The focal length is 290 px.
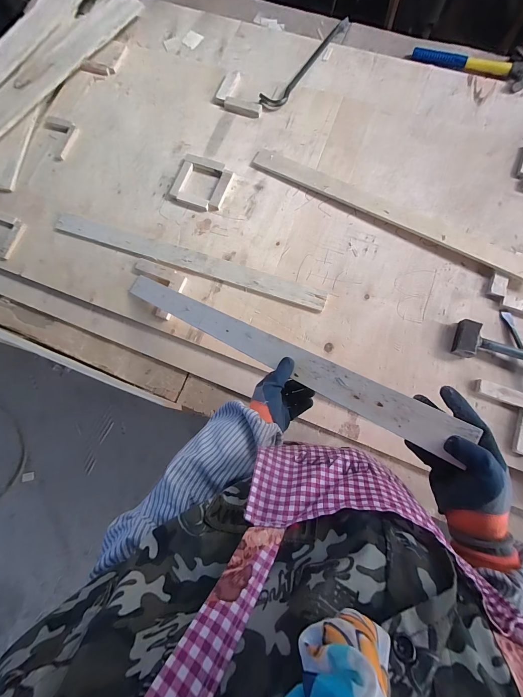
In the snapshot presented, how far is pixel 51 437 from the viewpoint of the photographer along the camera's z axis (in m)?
1.326

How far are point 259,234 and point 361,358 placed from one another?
0.407 meters

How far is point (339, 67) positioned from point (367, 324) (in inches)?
32.06

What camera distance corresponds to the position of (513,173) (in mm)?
694

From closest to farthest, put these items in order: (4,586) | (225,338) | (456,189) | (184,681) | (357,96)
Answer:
(184,681)
(225,338)
(456,189)
(357,96)
(4,586)

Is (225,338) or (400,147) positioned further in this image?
(400,147)

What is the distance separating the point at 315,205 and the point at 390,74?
49.9 centimetres

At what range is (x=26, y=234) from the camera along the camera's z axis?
0.795 meters

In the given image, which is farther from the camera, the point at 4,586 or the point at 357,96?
the point at 4,586

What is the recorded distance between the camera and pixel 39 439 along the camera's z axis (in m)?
1.326

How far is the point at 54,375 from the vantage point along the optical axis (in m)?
1.381

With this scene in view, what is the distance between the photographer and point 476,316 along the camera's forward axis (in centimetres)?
65.4

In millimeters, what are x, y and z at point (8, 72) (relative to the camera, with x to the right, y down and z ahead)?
(-743, -816, 839)

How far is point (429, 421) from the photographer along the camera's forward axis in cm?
35.5

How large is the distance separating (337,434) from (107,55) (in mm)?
1327

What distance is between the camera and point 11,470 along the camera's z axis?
1336 mm

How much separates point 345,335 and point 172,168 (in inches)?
26.00

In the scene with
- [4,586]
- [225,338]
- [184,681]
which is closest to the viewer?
[184,681]

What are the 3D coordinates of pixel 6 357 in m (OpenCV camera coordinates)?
(-1.289, 0.042, 1.492)

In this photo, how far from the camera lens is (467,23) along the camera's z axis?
1401mm

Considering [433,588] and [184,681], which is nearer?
[184,681]

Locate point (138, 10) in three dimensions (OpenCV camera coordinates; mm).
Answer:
(-408, -1131, 929)

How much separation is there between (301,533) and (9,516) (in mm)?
1667
